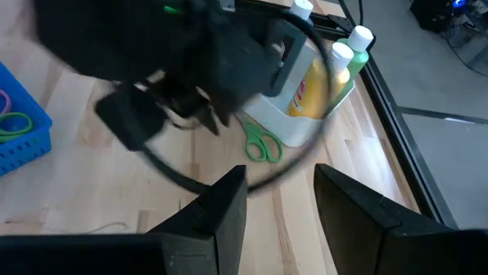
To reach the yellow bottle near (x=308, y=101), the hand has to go right.
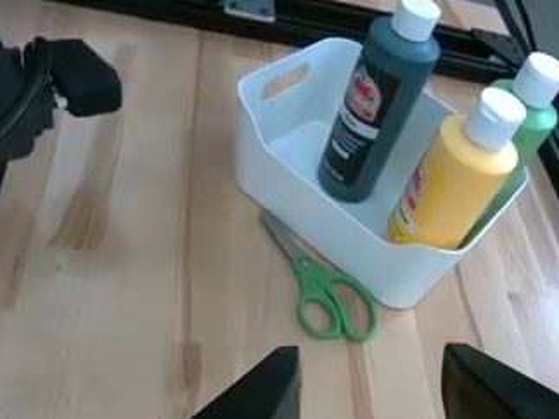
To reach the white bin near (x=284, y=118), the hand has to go left.
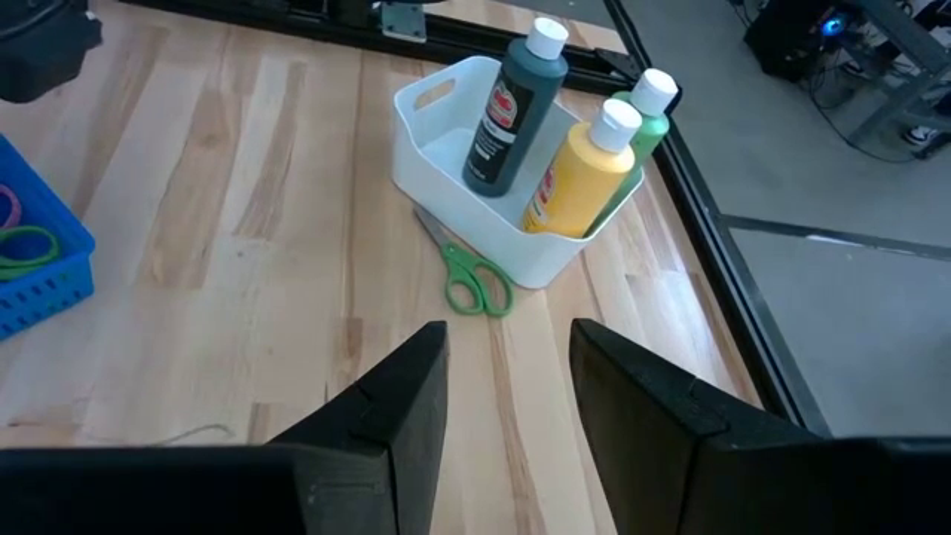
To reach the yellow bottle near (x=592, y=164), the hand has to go right.
